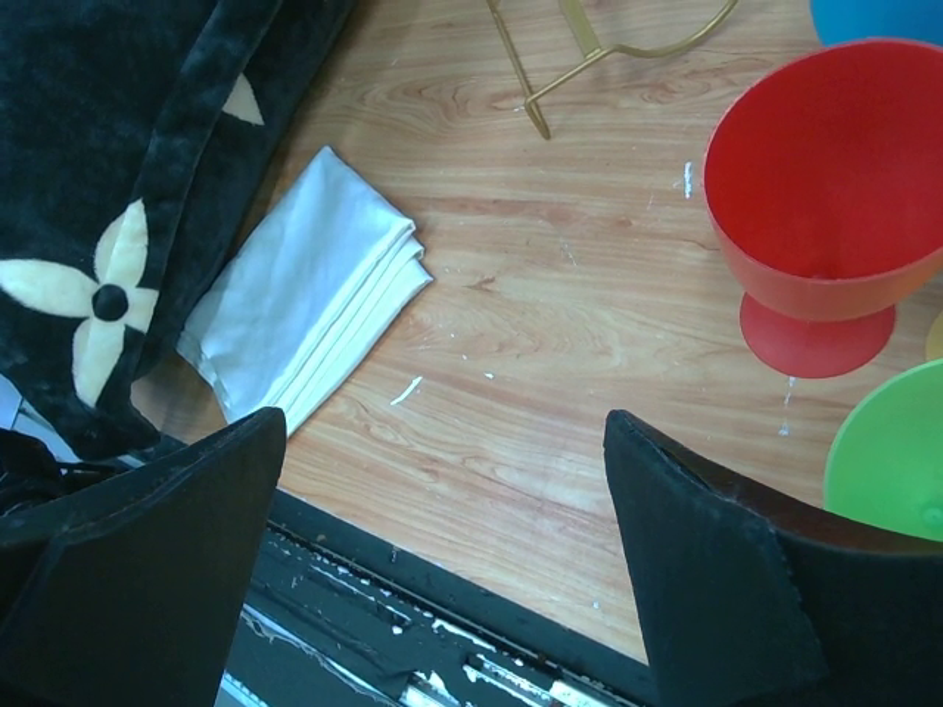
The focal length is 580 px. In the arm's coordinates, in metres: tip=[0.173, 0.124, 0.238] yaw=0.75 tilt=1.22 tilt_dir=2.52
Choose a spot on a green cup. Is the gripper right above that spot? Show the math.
Green cup: pixel (886, 457)
Spot straight below the gripper: (643, 481)
Error right in the image ~ 0.109 m
Error up in the image ~ -0.003 m
Image right, in the arm's axes = (cos(yaw), sin(yaw)) = (cos(0.75), sin(0.75)) = (0.732, 0.682)
Image up, in the arm's axes = (-sin(yaw), cos(yaw)) = (-0.682, 0.732)
Move = error right * image right + error up * image up = 0.109 * (0.732, 0.682) + (-0.003) * (-0.682, 0.732) = (0.082, 0.072) m
Target = tip + move = (0.173, 0.124) + (0.082, 0.072) = (0.255, 0.196) m
Length of the move = sqrt(0.082**2 + 0.072**2) = 0.109 m
Lined up (within 0.02 m)? 0.109 >= 0.02, so no
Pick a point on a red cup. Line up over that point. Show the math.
Red cup: pixel (822, 162)
Spot straight below the gripper: (643, 481)
Error right in the image ~ 0.109 m
Error up in the image ~ 0.114 m
Image right, in the arm's axes = (cos(yaw), sin(yaw)) = (cos(0.75), sin(0.75)) = (0.732, 0.682)
Image up, in the arm's axes = (-sin(yaw), cos(yaw)) = (-0.682, 0.732)
Move = error right * image right + error up * image up = 0.109 * (0.732, 0.682) + 0.114 * (-0.682, 0.732) = (0.002, 0.158) m
Target = tip + move = (0.173, 0.124) + (0.002, 0.158) = (0.175, 0.282) m
Length of the move = sqrt(0.002**2 + 0.158**2) = 0.158 m
Lined up before moving (within 0.02 m)? 0.158 >= 0.02, so no
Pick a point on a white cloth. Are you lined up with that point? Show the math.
White cloth: pixel (318, 280)
Spot straight below the gripper: (643, 481)
Error right in the image ~ -0.260 m
Error up in the image ~ 0.182 m
Image right, in the arm's axes = (cos(yaw), sin(yaw)) = (cos(0.75), sin(0.75)) = (0.732, 0.682)
Image up, in the arm's axes = (-sin(yaw), cos(yaw)) = (-0.682, 0.732)
Move = error right * image right + error up * image up = -0.260 * (0.732, 0.682) + 0.182 * (-0.682, 0.732) = (-0.314, -0.044) m
Target = tip + move = (0.173, 0.124) + (-0.314, -0.044) = (-0.141, 0.080) m
Length of the move = sqrt((-0.314)**2 + (-0.044)**2) = 0.317 m
Lined up (within 0.02 m)? 0.317 >= 0.02, so no
